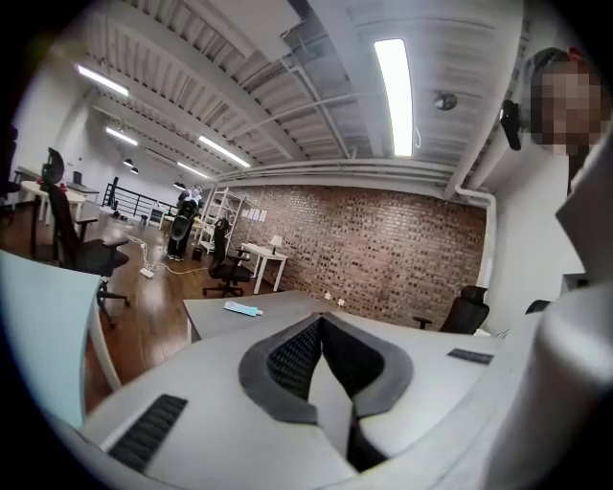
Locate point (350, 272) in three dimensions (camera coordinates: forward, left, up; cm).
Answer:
(215.3, -49.4, -51.3)

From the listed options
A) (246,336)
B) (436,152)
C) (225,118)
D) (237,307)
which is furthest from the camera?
(225,118)

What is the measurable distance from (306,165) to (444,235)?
2483 mm

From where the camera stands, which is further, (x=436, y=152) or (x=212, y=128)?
(x=212, y=128)

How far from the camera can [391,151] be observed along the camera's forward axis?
1.914 meters

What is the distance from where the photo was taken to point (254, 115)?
5.332 ft

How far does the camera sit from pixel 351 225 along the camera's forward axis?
2.294 metres

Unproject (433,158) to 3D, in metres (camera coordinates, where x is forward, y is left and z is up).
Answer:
(1.658, -1.745, 1.223)

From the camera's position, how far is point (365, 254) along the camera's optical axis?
210.0 centimetres

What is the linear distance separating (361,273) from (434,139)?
2.160m

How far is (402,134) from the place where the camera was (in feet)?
3.409

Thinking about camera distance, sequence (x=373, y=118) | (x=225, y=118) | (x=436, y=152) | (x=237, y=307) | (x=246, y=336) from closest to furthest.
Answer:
1. (x=246, y=336)
2. (x=237, y=307)
3. (x=373, y=118)
4. (x=436, y=152)
5. (x=225, y=118)

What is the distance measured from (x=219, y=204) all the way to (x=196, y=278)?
2.692 metres

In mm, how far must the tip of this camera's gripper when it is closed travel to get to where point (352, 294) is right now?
2156

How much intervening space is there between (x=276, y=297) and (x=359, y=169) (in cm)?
210.3

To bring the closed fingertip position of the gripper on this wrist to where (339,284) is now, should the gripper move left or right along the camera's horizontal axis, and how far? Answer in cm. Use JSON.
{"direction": "right", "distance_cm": 33.1}

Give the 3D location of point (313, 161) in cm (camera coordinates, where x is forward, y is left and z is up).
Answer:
(231.3, 7.4, 134.7)

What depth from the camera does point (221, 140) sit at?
2.566 m

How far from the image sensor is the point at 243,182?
4.118 m

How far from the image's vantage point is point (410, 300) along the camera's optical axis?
166.3cm

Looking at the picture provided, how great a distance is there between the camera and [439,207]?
1698mm

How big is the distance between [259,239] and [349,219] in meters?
2.172

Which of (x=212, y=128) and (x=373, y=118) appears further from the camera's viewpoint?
(x=212, y=128)

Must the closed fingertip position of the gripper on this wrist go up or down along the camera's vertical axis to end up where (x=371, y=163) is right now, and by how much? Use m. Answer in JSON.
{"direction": "up", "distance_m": 1.142}

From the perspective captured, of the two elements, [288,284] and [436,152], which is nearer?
[436,152]

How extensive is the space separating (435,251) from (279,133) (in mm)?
3031

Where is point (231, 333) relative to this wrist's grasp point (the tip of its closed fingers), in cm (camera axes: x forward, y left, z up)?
(26.5, 28.8, -25.3)
